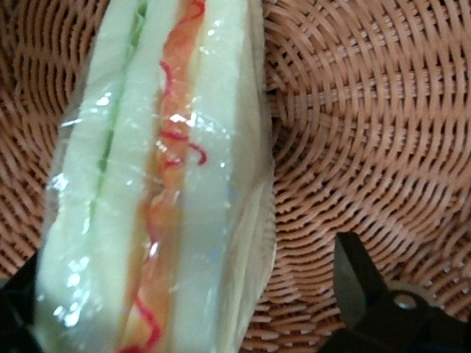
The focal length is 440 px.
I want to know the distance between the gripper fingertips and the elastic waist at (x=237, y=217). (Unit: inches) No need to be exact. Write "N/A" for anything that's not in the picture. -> N/A
